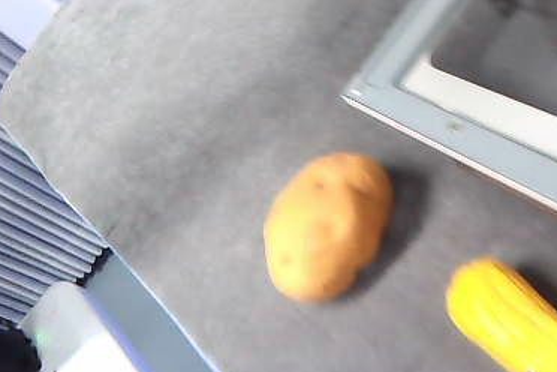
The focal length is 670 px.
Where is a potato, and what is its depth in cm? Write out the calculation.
Location: (328, 224)
Endpoints: (298, 299), (351, 153)
Size in the image = sqrt((351 - 298)^2 + (299 - 153)^2) = 155 px
Actual size ≈ 8.9 cm
Distance = focal length * actual size / size in the image = 670 * 8.9 / 155 = 38.5 cm
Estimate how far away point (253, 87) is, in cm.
52.4
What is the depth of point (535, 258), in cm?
34.9
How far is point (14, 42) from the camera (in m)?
1.390
